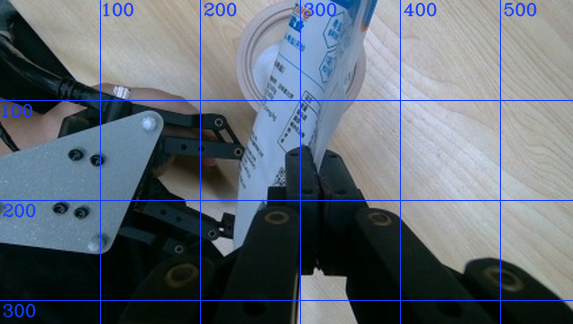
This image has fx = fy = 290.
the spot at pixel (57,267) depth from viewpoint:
25.0 cm.
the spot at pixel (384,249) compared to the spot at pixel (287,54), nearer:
The spot at pixel (384,249).
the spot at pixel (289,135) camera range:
13.8 cm.
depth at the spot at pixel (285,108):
13.7 cm.
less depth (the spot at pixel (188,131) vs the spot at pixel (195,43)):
The spot at pixel (188,131).
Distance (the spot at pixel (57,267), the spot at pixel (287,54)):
26.9 cm.
